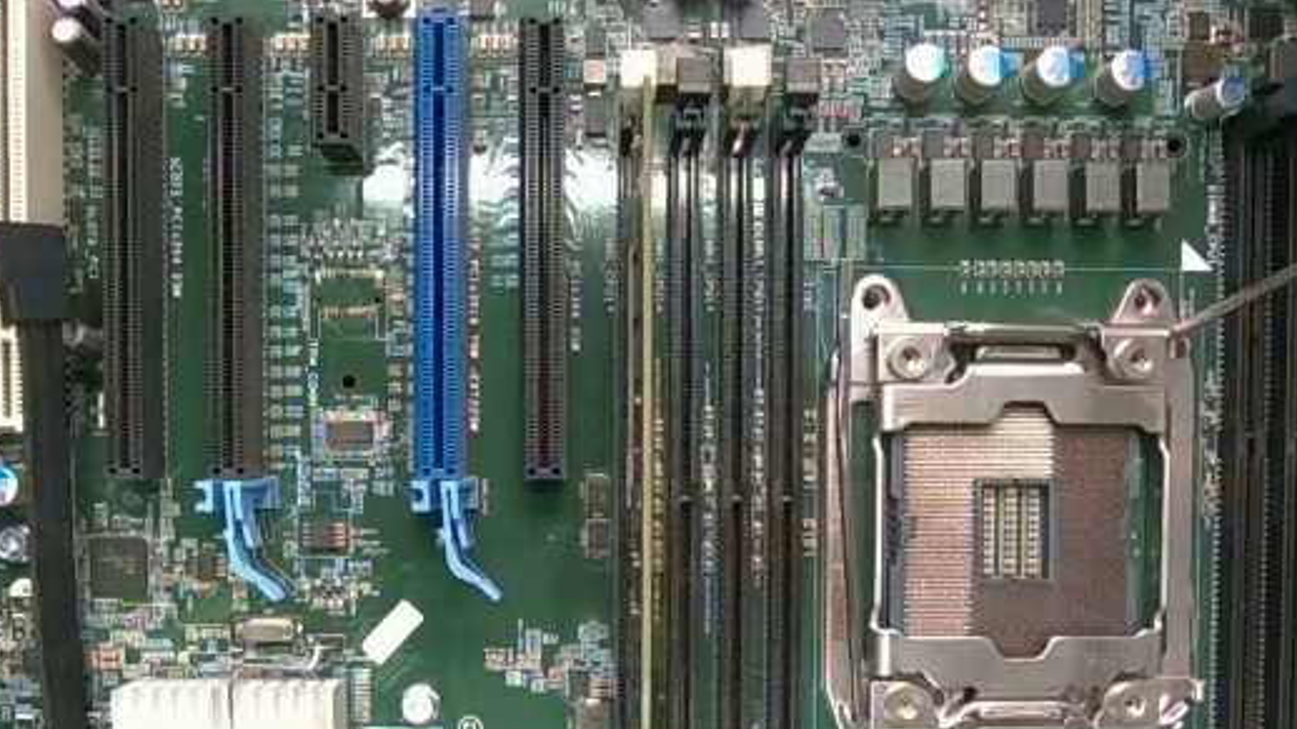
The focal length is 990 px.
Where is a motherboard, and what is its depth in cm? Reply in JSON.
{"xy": [562, 392], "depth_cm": 19.9}
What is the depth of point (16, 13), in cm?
18.4
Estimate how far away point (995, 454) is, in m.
0.20
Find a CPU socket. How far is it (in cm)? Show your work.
Pixel: (1007, 477)
Edge pixels: (822, 529), (1193, 525)
Apparent size = √((1193 − 822)² + (529 − 525)²) = 371 px
Actual size ≈ 7.7 cm
Depth = focal length × actual size ÷ apparent size = 990 × 7.7 ÷ 371 = 20.5 cm
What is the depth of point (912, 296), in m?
0.20
